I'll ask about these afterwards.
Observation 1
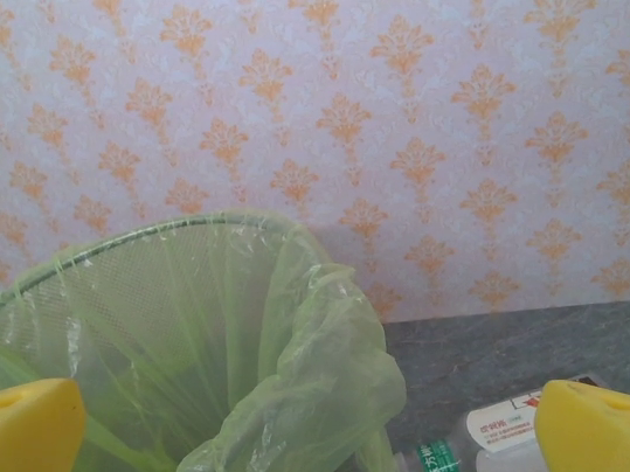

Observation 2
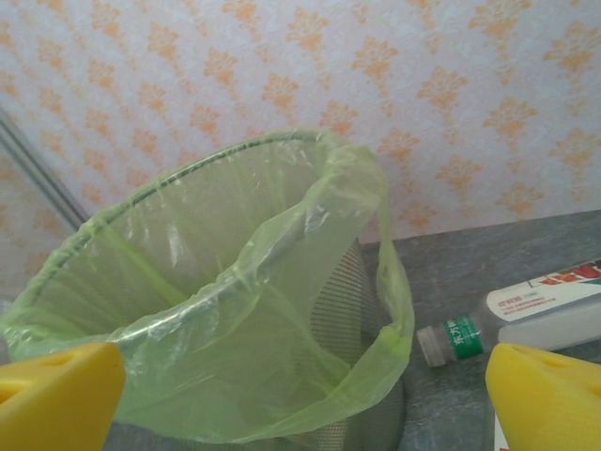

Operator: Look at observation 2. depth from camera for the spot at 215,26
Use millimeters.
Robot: 503
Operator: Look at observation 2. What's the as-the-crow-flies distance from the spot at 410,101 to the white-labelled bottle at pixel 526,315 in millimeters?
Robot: 296
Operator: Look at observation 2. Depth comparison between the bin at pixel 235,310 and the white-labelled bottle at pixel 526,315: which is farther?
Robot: white-labelled bottle
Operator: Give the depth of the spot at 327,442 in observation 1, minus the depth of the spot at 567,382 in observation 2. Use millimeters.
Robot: 113
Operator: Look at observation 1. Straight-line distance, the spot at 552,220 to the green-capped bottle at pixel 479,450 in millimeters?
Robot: 274
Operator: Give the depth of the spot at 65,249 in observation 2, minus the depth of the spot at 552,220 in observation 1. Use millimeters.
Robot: -194
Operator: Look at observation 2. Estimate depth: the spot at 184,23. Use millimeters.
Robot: 512
